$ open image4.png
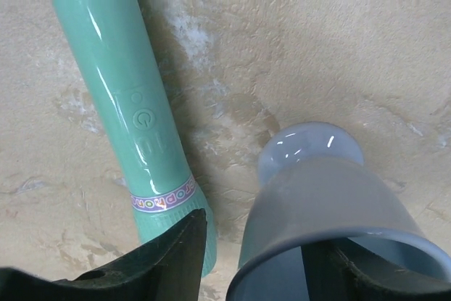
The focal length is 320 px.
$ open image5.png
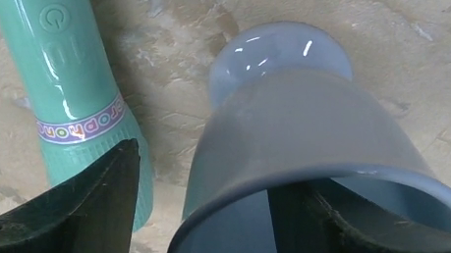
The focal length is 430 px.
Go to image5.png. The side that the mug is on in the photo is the right.
